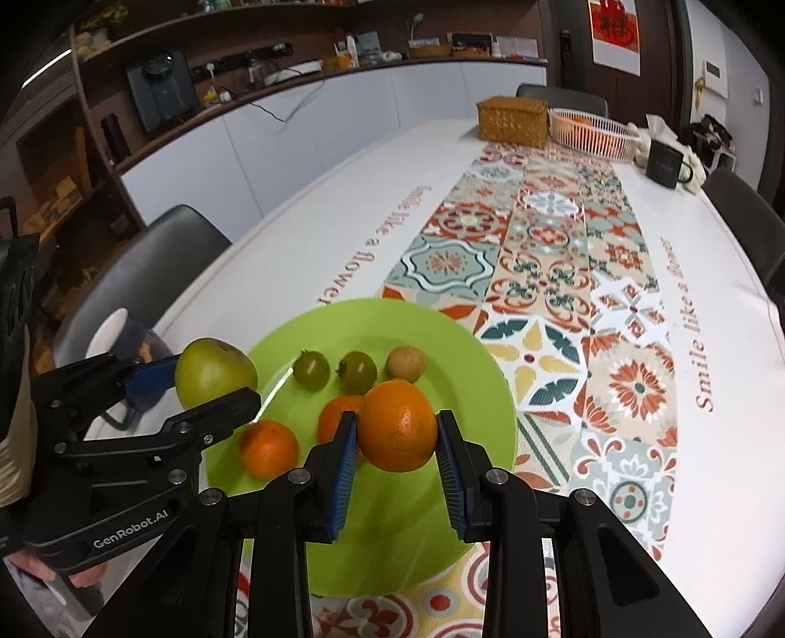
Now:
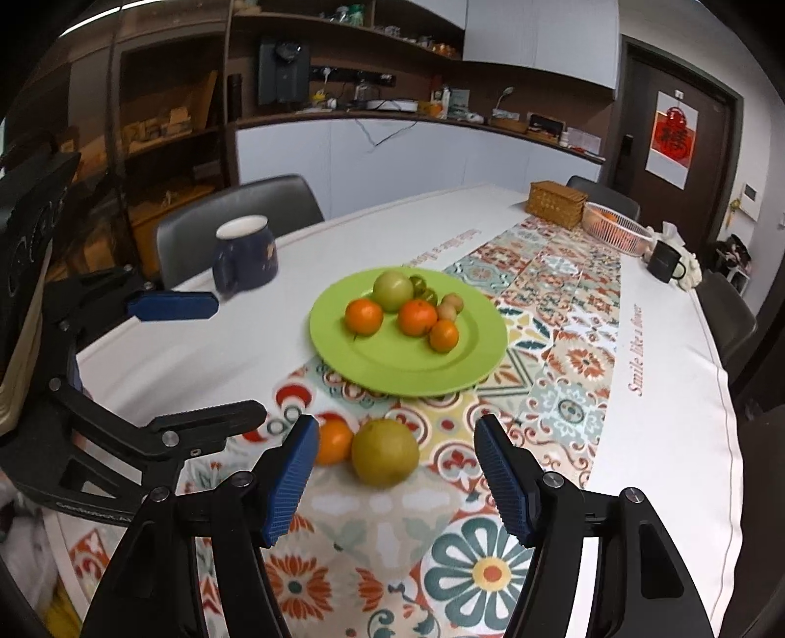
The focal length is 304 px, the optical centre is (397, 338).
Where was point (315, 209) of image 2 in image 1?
[215, 236]
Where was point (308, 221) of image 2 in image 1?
[212, 254]
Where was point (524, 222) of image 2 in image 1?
[483, 154]
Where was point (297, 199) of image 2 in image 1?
[188, 236]
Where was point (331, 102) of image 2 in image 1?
[224, 95]
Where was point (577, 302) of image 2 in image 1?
[596, 265]
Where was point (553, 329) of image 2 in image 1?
[581, 338]
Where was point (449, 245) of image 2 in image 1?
[390, 226]
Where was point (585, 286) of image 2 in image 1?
[596, 230]
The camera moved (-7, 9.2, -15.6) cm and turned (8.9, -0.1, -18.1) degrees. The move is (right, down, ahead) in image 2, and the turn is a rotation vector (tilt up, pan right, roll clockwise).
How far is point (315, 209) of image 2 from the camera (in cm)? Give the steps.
In image 1: (215, 236)
Lens distortion: too large to triangulate
Depth by eye ≈ 60.9 cm
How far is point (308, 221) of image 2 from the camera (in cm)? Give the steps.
In image 1: (212, 254)
Lens distortion: too large to triangulate
Depth by eye ≈ 59.8 cm
